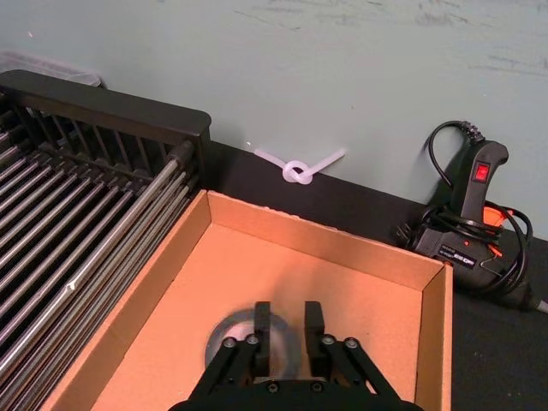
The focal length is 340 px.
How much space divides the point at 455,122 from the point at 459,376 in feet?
0.61

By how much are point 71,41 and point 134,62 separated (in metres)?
0.09

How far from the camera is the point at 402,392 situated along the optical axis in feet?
0.71

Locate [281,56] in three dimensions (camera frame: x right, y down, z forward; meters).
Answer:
(0.004, -0.131, 0.285)

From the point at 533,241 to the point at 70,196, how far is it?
42.3 centimetres

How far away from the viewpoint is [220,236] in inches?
11.69

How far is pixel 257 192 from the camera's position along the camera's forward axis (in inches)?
13.30

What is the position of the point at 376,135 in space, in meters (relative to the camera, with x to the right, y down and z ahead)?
(0.089, -0.067, 0.300)

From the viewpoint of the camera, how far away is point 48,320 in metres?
0.17

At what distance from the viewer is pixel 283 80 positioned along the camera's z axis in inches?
11.80

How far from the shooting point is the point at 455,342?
0.791ft

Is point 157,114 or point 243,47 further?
point 243,47

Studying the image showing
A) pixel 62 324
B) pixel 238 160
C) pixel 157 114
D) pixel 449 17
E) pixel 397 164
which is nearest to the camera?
pixel 62 324

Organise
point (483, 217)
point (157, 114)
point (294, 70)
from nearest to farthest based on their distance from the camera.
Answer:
point (483, 217)
point (157, 114)
point (294, 70)

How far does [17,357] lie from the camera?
0.15 m

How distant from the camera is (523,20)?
0.20 meters

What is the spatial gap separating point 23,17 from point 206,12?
0.838 feet

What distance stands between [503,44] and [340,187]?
0.17 meters

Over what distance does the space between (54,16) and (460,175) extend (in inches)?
17.20

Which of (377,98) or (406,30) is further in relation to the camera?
(377,98)

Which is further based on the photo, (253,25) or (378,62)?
(253,25)

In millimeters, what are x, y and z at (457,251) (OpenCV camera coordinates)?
(135, 30, 249)

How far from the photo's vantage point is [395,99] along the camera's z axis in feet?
0.89
